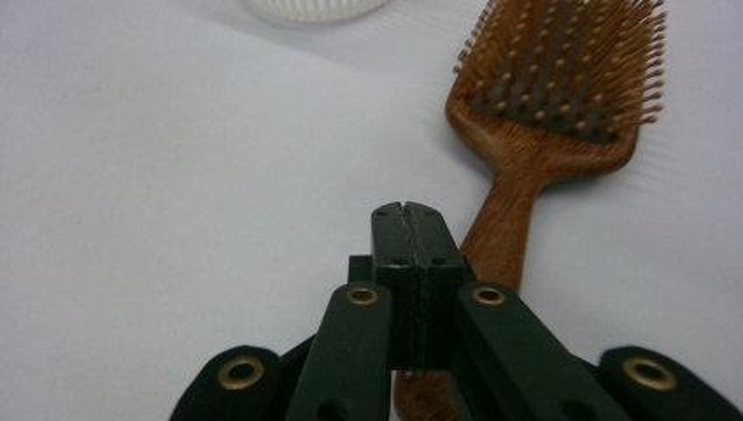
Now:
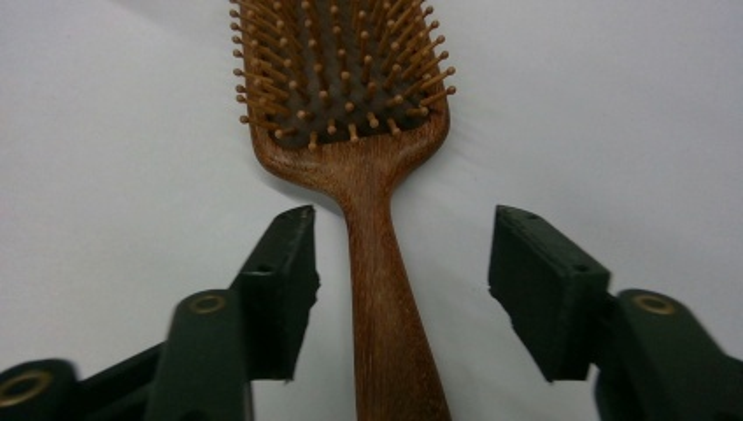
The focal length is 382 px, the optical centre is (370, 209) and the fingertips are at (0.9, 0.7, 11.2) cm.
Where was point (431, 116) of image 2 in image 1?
[616, 140]
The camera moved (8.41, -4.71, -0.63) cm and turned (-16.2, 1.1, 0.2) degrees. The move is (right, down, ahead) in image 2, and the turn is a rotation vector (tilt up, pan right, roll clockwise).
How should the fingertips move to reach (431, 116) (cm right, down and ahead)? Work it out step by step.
Same point in image 1: (616, 140)
Lens distortion: small
Corrected for the turn = (616, 140) rotated by (16.2, -1.1, -0.2) degrees = (629, 20)
Disparity in x = 629 - 431 = 198 px
Pixels from centre = 629 - 370 = 259 px
Depth = (focal length * move right - pixels from centre * move ahead) / disparity = (382 * 8.41 - 259 * (-0.63)) / 198 = (3212.62 - (-163.17)) / 198 = 3375.79 / 198 = 17.0 cm
Right of the camera = (x - centre x) * depth / focal length = (431 - 370) * 17.0 / 382 = 2.7 cm
Down from the camera = (y - centre y) * depth / focal length = (116 - 209) * 17.0 / 382 = -4.1 cm
From the fingertips = (right, down, depth) - fingertips = (2.7, -4.1, 17.0) - (0.9, 0.7, 11.2) = (1.8, -4.8, 5.8) cm
If I closed now, would that point be between the fingertips? no
